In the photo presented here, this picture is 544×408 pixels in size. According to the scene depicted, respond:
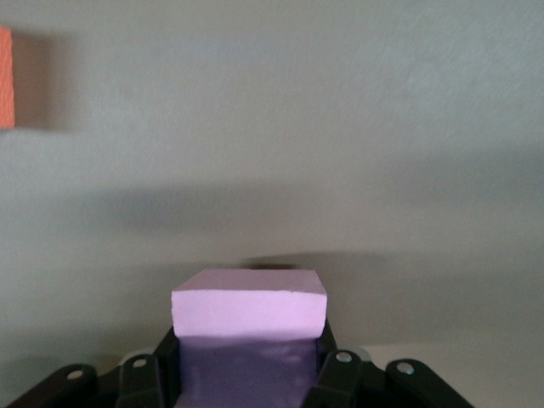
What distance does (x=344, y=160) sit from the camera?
191 millimetres

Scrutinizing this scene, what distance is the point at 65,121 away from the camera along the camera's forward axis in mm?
205

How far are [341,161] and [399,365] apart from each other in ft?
0.378

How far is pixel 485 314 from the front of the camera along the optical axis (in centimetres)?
20.1

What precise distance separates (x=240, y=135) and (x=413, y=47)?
0.106m

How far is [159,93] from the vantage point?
0.639ft

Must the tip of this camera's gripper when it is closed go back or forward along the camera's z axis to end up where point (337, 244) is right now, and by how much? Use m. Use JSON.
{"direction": "forward", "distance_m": 0.038}

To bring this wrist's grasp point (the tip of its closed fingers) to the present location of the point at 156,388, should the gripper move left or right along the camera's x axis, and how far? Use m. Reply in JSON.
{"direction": "left", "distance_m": 0.023}

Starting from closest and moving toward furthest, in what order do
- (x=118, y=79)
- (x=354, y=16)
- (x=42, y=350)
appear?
1. (x=354, y=16)
2. (x=118, y=79)
3. (x=42, y=350)

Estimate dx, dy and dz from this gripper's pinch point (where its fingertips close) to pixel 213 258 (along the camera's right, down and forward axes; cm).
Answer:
(-2.8, -2.5, 4.8)

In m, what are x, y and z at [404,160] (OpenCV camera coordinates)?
(0.074, -0.026, 0.187)

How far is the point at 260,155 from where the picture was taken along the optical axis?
0.195 meters

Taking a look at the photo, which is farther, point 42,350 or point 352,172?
point 42,350

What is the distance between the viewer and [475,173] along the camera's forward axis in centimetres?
18.5

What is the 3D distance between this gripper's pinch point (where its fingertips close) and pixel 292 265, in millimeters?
53

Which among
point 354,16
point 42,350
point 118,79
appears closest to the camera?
point 354,16

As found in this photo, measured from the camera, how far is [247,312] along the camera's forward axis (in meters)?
0.128

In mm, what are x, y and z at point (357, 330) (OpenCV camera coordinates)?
(54, 81, 212)

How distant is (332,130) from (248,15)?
7.9 centimetres

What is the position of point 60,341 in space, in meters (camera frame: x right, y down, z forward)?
(-0.157, 0.100, 0.240)

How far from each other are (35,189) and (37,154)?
0.024 m

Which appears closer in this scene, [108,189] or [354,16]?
[354,16]

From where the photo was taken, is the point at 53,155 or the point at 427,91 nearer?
the point at 427,91

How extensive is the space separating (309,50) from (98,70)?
0.127m

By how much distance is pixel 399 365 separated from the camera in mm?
107

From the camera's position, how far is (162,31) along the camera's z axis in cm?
18.7

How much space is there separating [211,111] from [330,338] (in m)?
0.138
